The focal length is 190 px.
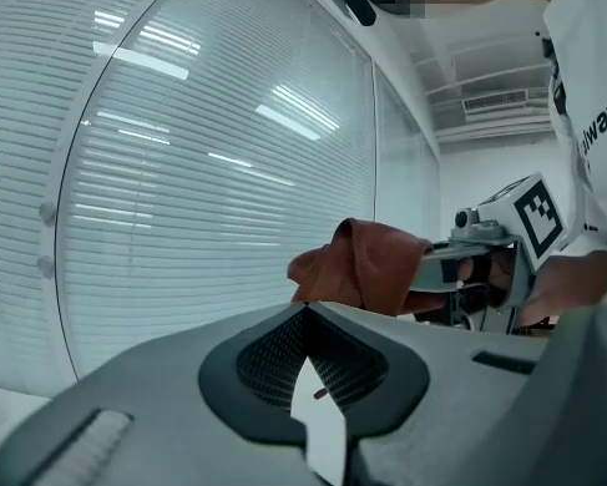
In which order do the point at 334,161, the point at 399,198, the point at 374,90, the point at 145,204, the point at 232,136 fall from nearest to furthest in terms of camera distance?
the point at 145,204 → the point at 232,136 → the point at 334,161 → the point at 374,90 → the point at 399,198

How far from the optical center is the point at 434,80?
2.01 metres

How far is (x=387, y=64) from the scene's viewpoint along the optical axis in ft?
3.92

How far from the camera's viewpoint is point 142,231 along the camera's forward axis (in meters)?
0.39

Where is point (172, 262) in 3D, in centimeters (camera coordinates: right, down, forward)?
(-34.5, 5.9, 44.8)

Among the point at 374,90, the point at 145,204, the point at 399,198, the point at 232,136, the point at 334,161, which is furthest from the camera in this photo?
the point at 399,198

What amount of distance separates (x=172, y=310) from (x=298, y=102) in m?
0.86

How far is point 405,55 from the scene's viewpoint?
5.353ft

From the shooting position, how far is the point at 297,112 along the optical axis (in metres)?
0.65

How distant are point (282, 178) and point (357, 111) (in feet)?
2.35

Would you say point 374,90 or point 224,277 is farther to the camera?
point 374,90

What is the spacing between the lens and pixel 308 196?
740 mm

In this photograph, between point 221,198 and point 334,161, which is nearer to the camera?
point 221,198

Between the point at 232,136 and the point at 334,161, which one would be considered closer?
the point at 232,136

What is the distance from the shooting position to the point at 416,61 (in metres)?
1.79

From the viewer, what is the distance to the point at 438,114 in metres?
2.57

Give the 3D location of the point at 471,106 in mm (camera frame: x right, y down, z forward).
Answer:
(2584, -1993, 1783)

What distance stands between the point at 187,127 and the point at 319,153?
527 millimetres

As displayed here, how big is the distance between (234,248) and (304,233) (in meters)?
0.29

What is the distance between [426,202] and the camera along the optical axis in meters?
2.02

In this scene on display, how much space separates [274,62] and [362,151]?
0.65 m

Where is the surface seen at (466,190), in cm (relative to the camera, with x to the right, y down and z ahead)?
(285.5, -83.9, 254.8)

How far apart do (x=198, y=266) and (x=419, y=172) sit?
2.19 meters
